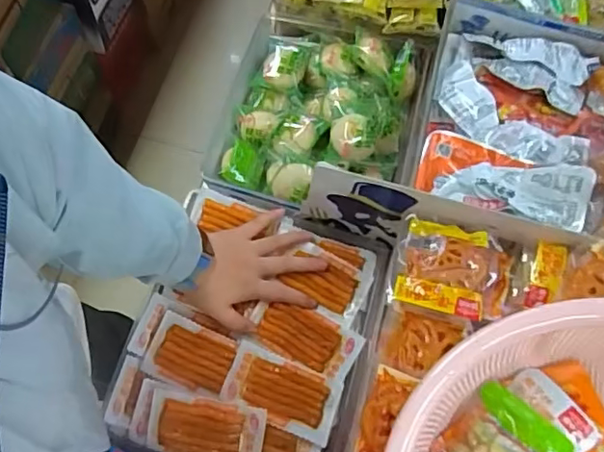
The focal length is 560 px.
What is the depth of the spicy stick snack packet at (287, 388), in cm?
59.8
